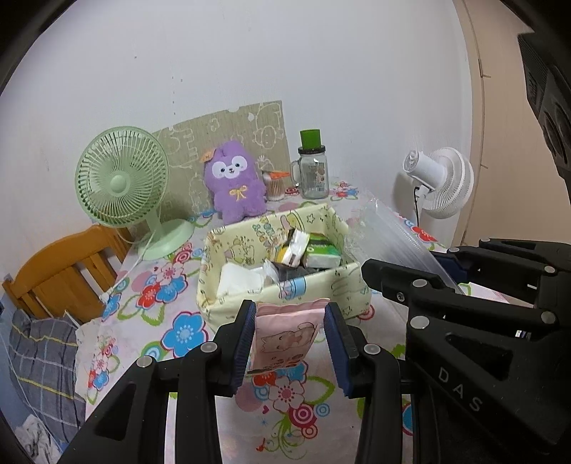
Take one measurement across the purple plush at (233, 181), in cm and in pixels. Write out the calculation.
True span ≈ 12.4 cm
Opposite edges: (210, 191), (256, 173)
Span in the image = √((256 − 210)² + (191 − 173)²) = 49 px
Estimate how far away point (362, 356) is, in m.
0.070
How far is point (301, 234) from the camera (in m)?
0.275
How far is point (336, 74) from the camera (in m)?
0.511
